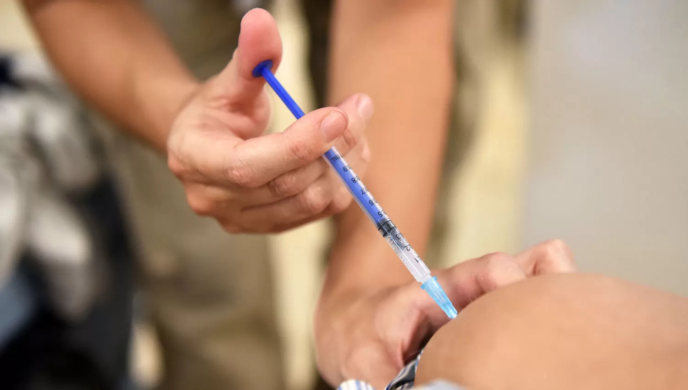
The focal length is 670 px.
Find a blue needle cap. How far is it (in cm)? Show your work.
Location: (440, 297)
Edge pixels: (427, 281), (455, 317)
Size in pixels = sqrt((455 - 427)**2 + (317 - 281)**2) = 46 px
True size ~ 1.7 cm
Distance = focal length * true size / size in pixels = 670 * 1.7 / 46 = 24.8 cm
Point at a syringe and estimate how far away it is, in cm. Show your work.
Location: (367, 203)
Edge pixels: (259, 64), (453, 316)
Size in pixels = sqrt((453 - 259)**2 + (316 - 64)**2) = 318 px
True size ~ 12.2 cm
Distance = focal length * true size / size in pixels = 670 * 12.2 / 318 = 25.7 cm
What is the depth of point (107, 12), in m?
0.353
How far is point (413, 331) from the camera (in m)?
0.257
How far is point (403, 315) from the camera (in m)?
0.259
